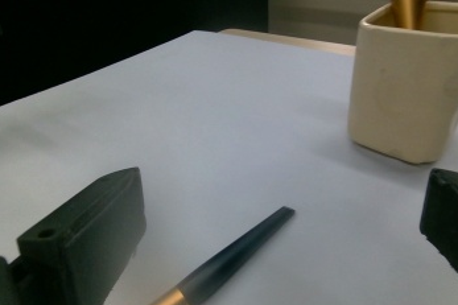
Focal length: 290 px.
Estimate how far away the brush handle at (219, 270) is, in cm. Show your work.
Actual size ≈ 1.6 cm
Edges: (211, 259), (227, 280)
Size in pixels = √((227 − 211)² + (280 − 259)²) = 26 px
Depth = focal length × actual size / size in pixels = 290 × 1.6 / 26 = 17.8 cm
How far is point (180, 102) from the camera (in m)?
0.379
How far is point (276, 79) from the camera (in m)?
0.400
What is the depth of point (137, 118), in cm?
35.7
